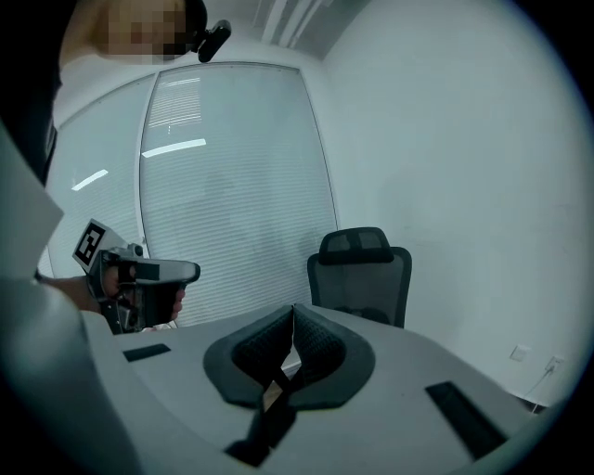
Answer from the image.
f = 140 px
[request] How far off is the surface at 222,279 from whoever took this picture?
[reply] approximately 659 mm
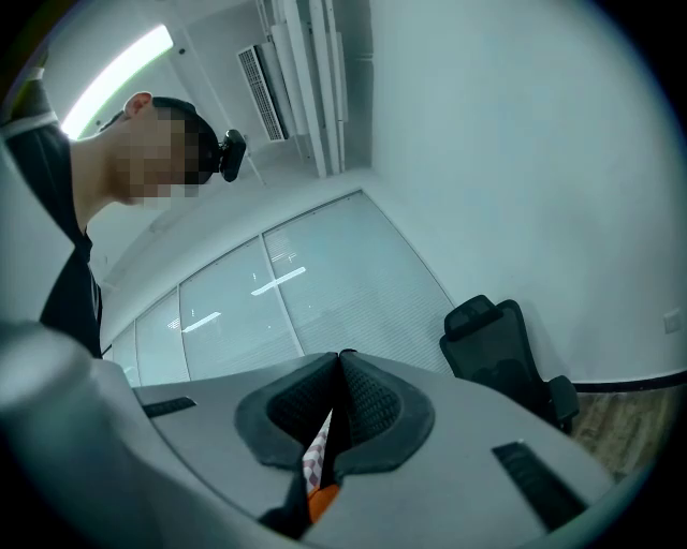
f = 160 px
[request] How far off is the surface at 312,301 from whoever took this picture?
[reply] approximately 1158 mm
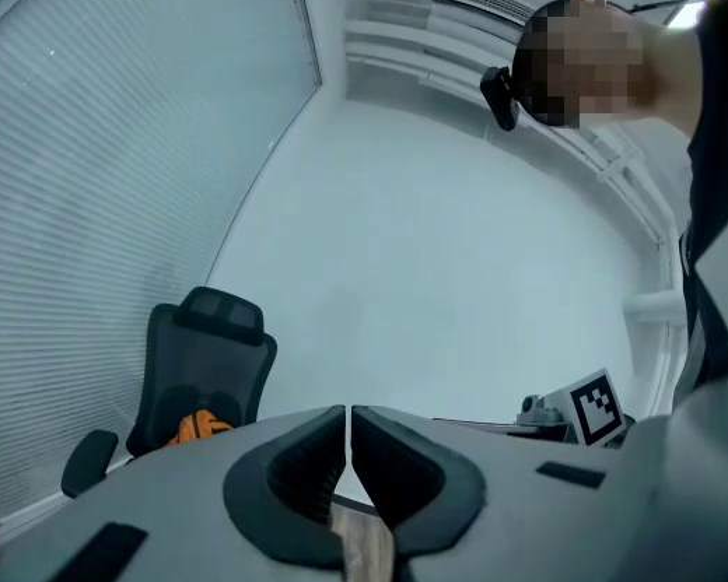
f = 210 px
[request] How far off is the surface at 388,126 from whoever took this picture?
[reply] approximately 1284 mm
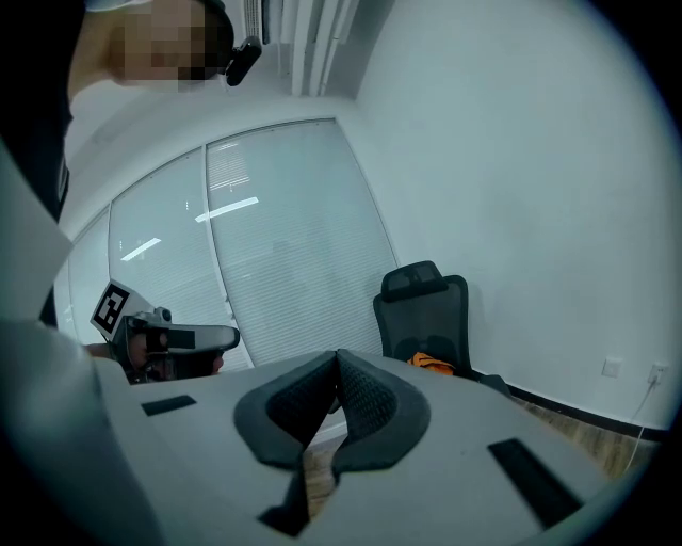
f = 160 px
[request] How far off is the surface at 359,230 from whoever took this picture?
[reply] approximately 1056 mm
